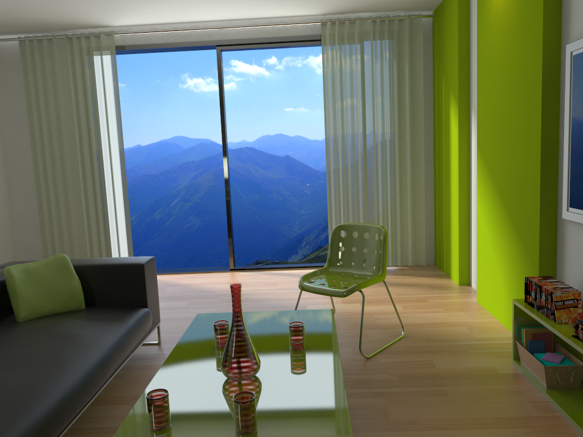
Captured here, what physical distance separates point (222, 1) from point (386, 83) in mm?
1805

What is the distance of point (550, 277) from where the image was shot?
2788 mm

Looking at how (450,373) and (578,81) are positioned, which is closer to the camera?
(578,81)

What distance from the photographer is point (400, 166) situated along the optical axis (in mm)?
5247

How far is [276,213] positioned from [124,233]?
21.2ft

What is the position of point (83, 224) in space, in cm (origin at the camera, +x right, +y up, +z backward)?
(-223, -6, -543)

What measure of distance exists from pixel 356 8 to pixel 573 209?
3087 mm

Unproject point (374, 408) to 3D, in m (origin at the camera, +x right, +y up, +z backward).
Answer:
(0.41, -0.94, -2.49)

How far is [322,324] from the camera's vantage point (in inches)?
107

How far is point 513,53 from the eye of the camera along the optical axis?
3.20m

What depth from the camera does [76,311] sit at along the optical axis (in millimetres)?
3074

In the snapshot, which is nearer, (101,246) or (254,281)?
(254,281)

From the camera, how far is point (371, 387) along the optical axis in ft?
8.91

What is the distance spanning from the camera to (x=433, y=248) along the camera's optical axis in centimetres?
548

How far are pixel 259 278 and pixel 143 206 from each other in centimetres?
668

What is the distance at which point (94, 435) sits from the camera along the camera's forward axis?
2.37 meters

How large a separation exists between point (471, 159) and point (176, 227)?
27.1ft

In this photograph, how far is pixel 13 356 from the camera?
7.86 ft

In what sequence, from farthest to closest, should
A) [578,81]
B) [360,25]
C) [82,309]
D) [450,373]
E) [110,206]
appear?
[110,206], [360,25], [82,309], [450,373], [578,81]

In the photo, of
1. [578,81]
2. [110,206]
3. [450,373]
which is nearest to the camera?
[578,81]

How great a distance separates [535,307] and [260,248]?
30.7 ft

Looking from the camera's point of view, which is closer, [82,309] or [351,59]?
[82,309]

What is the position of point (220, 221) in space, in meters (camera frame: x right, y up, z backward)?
(-1.64, -0.07, -11.70)
